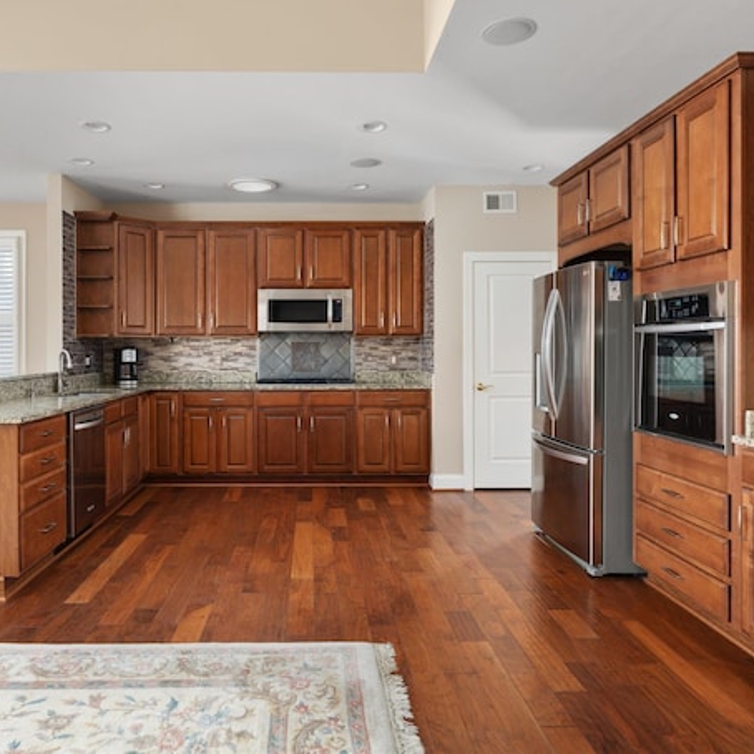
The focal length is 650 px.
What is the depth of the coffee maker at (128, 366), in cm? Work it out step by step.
Opposite edges: (126, 346), (126, 385)
True span ≈ 35.5 cm
Span in pixels = 385 - 346 = 39 px
Depth = focal length · true span / span in pixels = 650 · 35.5 / 39 = 591.7 cm
